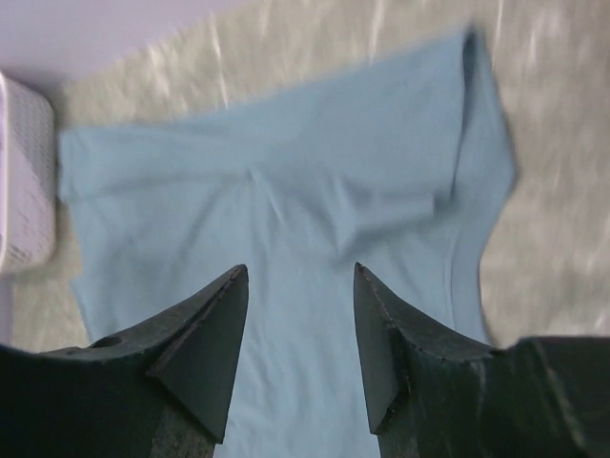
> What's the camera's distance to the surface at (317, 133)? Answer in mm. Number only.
398
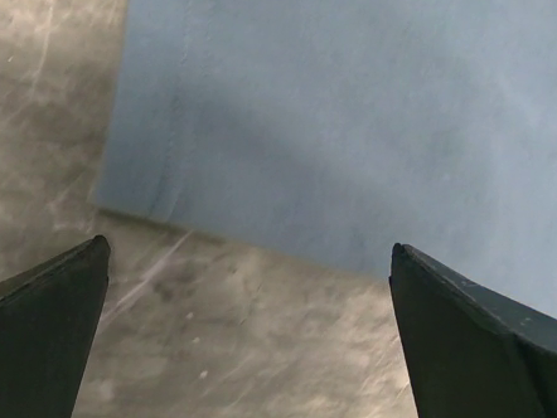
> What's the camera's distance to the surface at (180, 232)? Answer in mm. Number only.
160
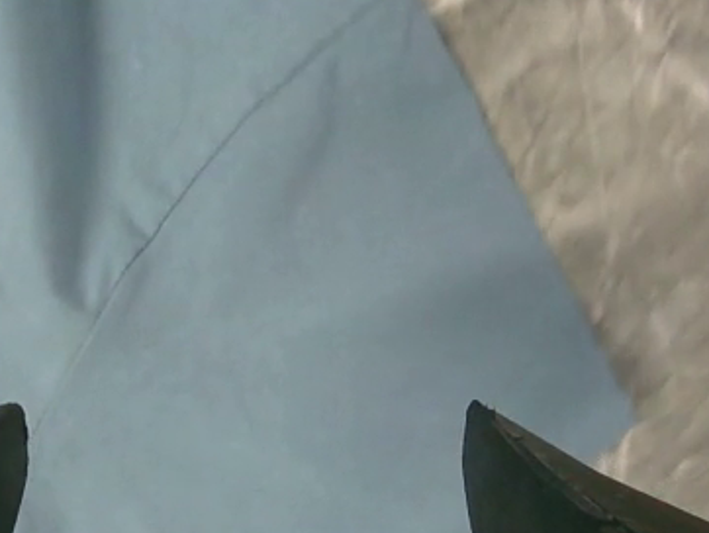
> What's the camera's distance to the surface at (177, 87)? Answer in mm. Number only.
251
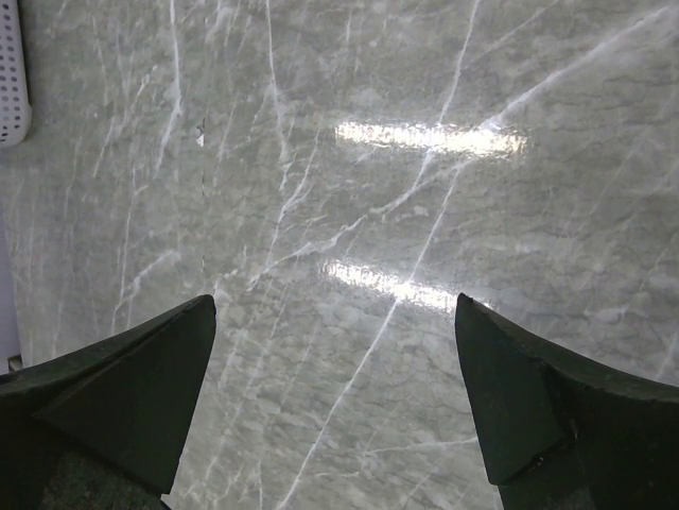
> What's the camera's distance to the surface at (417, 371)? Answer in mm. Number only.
256
